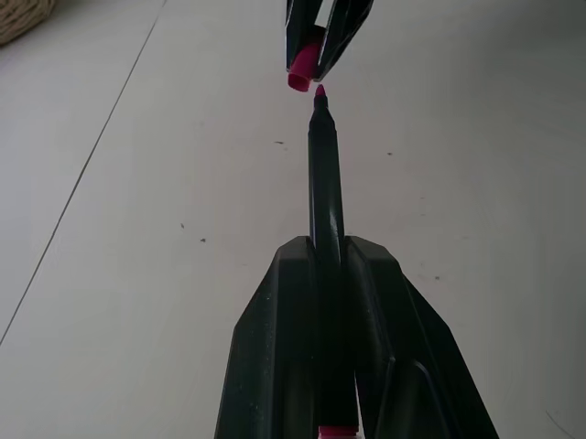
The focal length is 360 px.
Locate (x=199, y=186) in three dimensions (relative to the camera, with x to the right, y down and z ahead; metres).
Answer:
(-0.059, -0.022, 0.228)

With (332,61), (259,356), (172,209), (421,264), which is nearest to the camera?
(259,356)

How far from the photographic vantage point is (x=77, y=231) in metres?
0.23

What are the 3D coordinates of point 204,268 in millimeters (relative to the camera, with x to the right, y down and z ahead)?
(-48, 26, 195)

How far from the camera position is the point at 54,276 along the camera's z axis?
0.22m

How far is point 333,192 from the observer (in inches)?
3.84

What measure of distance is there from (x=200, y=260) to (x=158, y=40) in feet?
0.82

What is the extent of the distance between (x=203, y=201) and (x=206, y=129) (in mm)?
63

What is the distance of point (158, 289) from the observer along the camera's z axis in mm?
194

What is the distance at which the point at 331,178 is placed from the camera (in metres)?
0.10

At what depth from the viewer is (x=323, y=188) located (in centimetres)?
9.9

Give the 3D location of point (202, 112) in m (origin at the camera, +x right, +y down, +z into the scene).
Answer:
(-0.067, -0.081, 0.267)

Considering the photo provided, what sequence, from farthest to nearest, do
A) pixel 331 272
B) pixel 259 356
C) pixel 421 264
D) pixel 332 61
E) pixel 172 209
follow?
pixel 172 209, pixel 421 264, pixel 332 61, pixel 331 272, pixel 259 356

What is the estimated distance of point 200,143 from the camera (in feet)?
0.82

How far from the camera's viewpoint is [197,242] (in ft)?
0.67

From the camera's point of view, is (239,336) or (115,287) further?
(115,287)

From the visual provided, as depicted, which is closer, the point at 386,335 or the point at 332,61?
the point at 386,335

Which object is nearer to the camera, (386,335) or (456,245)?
(386,335)

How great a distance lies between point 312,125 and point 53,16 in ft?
1.51

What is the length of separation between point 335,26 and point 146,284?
6.23 inches

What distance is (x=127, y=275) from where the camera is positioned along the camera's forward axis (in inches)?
8.02

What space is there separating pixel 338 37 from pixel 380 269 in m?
0.10
